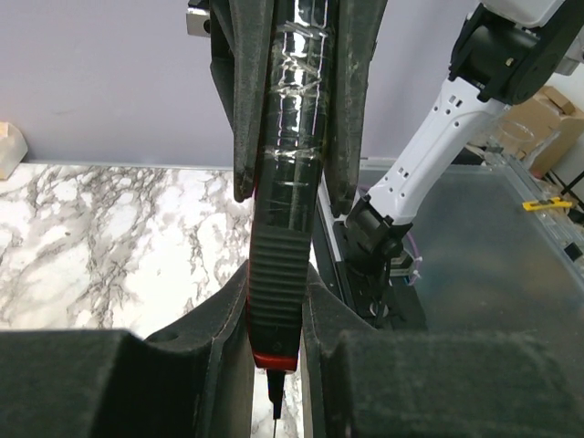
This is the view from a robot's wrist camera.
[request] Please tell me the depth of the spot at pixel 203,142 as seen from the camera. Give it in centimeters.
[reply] 74.9 centimeters
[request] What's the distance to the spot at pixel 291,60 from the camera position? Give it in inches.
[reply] 3.7 inches
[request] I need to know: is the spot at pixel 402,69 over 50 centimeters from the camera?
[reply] Yes
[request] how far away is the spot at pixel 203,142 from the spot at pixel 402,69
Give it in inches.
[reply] 16.9 inches
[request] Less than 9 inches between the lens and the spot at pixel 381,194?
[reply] No
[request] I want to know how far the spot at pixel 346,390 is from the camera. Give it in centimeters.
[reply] 3.1 centimeters
